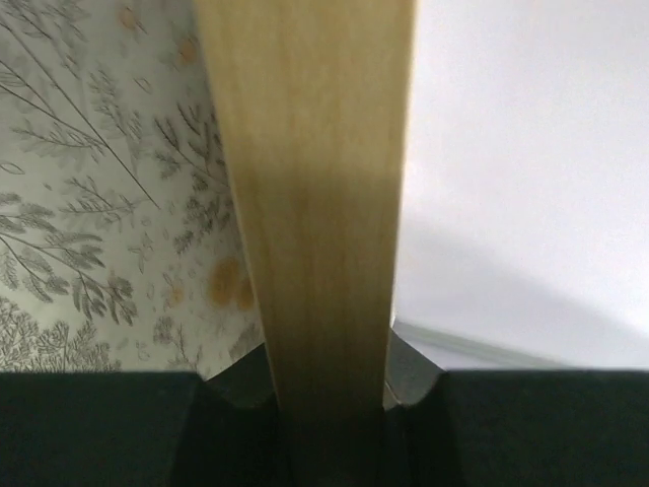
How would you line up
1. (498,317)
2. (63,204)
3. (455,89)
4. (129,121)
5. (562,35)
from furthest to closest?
(498,317), (455,89), (562,35), (129,121), (63,204)

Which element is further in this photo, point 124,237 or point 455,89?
point 455,89

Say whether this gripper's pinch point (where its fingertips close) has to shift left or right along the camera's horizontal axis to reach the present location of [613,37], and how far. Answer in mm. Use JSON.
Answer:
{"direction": "right", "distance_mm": 287}

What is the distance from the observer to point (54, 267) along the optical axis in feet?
0.64

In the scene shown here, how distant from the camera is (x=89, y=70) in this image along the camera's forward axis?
194mm

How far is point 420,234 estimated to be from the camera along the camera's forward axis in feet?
2.62

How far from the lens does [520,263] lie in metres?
0.76

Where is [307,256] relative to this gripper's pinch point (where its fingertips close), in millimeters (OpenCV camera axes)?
(-7, -19, -93)

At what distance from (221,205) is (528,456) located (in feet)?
0.95

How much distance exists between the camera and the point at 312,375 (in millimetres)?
68

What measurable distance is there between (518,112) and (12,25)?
0.52 m

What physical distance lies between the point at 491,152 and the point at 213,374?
0.47m

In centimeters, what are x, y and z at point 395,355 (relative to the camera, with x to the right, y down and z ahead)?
(1.5, 2.4, 9.2)

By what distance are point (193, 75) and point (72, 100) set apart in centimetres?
8.1

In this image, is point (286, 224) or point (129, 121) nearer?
point (286, 224)

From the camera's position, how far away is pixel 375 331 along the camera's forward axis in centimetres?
6.3

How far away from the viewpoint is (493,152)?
59.2 cm

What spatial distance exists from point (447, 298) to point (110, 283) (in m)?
0.82

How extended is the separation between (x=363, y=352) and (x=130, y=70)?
20.4 cm

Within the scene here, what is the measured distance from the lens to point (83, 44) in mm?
189

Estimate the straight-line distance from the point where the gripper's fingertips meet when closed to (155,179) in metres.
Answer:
0.14

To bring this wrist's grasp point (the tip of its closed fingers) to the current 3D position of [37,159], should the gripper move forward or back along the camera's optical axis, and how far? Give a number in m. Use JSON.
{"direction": "forward", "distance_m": 0.031}

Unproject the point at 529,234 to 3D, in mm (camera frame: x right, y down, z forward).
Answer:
(335, -14, 693)

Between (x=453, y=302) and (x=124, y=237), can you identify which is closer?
(x=124, y=237)

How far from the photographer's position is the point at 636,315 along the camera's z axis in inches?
29.51

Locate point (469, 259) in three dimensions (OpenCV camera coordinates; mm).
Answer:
(271, 30, 804)

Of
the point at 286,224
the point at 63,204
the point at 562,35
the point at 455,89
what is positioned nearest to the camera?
the point at 286,224
